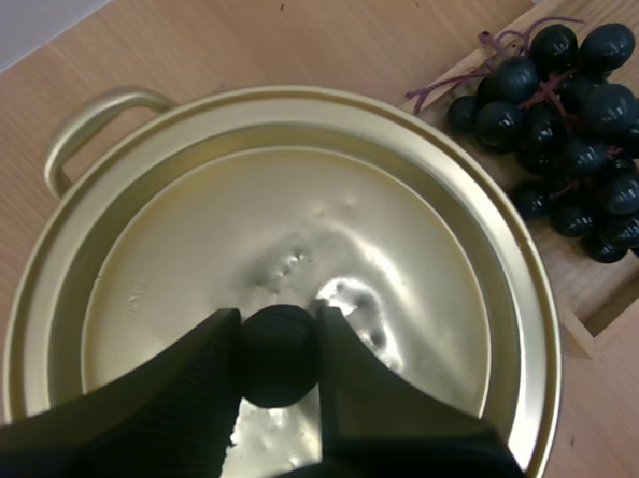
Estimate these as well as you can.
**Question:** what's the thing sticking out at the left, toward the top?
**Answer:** It's a curved gold metal handle.

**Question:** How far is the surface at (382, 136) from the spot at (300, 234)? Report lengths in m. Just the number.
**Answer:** 0.04

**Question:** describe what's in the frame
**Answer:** A gripper holds a dark round grape over a dented gold metal pan with a side handle, next to a bunch of dark grapes in a wooden tray on a wood-look surface.

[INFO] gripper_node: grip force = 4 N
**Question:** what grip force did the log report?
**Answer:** 4 N

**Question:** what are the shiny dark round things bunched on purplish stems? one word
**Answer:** Grapes

